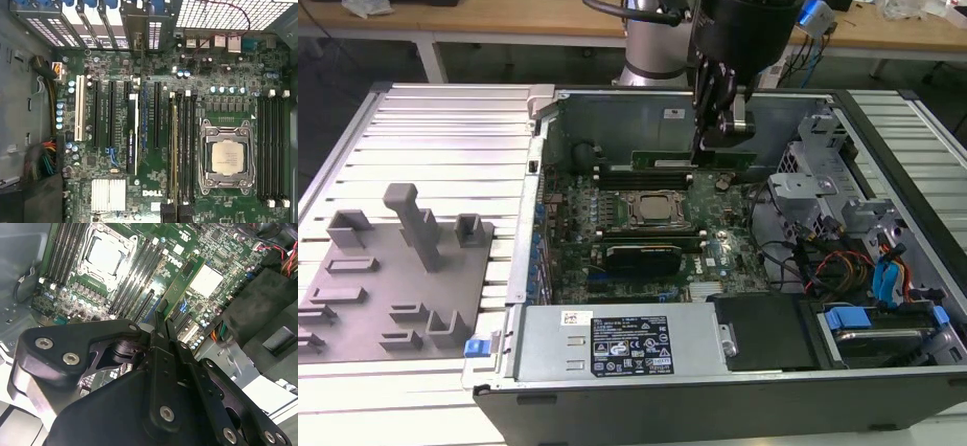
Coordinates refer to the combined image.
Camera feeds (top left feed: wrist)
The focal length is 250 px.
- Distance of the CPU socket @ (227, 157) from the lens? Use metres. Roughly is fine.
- 0.33 metres
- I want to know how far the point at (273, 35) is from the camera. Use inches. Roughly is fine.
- 13 inches
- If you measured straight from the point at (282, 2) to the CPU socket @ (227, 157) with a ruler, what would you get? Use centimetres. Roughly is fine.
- 19 centimetres
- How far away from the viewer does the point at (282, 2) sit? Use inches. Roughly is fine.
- 8 inches
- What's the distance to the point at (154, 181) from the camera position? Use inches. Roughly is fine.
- 13 inches
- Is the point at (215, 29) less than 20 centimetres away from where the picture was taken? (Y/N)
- N
